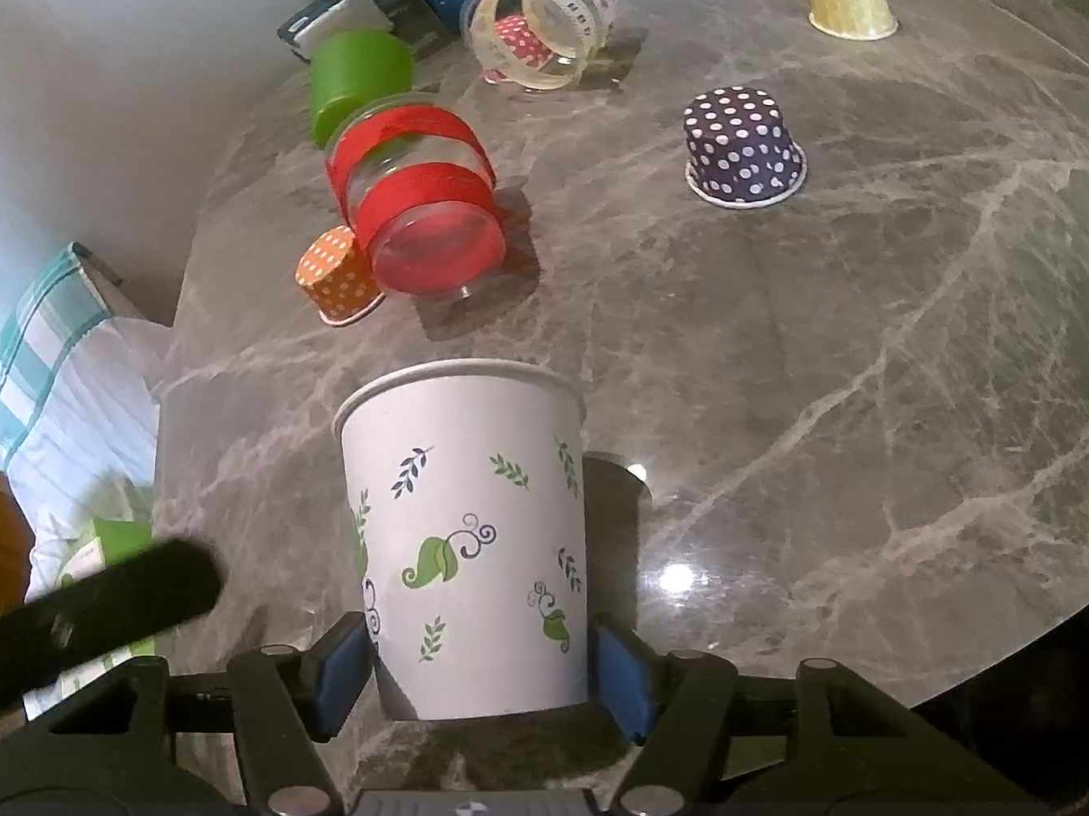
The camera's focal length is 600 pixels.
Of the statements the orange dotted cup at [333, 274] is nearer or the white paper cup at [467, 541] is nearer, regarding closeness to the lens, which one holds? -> The white paper cup is nearer.
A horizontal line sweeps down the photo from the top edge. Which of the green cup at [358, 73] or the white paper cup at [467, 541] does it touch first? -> The green cup.
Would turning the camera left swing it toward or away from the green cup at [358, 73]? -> Toward.
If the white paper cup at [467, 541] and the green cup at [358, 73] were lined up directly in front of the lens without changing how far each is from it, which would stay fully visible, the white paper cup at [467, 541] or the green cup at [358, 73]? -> The white paper cup.
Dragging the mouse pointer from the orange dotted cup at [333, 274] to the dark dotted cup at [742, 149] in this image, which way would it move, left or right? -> Right.
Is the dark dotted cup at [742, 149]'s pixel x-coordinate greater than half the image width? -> Yes.
